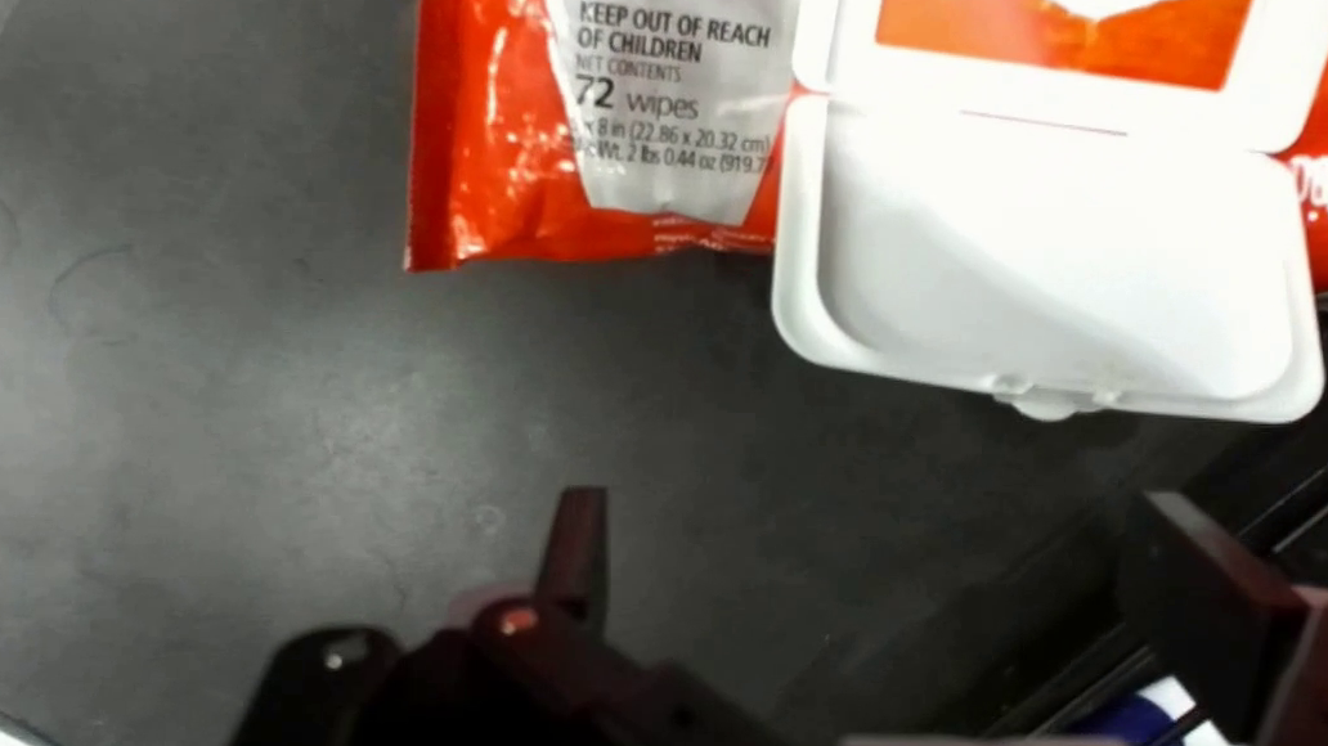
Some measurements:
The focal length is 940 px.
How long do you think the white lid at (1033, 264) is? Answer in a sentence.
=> I'd say 0.106 meters.
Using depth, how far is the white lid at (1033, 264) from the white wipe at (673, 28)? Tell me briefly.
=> Best guess: 0.088 meters.
